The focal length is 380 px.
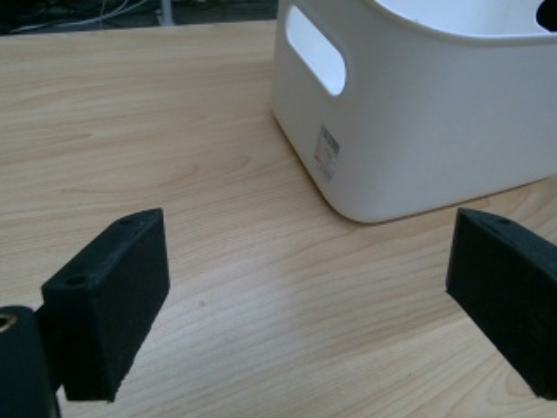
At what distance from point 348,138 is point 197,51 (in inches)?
10.35

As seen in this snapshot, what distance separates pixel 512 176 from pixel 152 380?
0.299 meters

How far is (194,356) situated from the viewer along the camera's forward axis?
20.8 centimetres

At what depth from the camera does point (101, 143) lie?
0.303 metres

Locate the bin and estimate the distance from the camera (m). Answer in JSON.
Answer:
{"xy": [442, 131], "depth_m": 0.211}

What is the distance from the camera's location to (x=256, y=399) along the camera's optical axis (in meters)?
0.198

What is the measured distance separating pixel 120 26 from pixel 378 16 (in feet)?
6.065

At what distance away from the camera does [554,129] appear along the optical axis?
10.27 inches

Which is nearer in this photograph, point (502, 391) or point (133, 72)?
point (502, 391)

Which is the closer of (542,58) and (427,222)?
(542,58)

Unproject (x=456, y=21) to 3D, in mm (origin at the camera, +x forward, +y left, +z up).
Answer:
(382, -180, 189)

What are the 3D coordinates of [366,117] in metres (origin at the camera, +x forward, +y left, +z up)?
(0.210, -0.049, 0.051)

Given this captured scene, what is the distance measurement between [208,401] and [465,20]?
413mm

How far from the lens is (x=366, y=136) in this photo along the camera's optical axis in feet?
0.715

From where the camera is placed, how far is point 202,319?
0.221 m

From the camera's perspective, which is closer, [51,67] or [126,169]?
[126,169]

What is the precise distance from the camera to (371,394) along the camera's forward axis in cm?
20.7

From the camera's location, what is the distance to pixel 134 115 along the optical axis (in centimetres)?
33.1
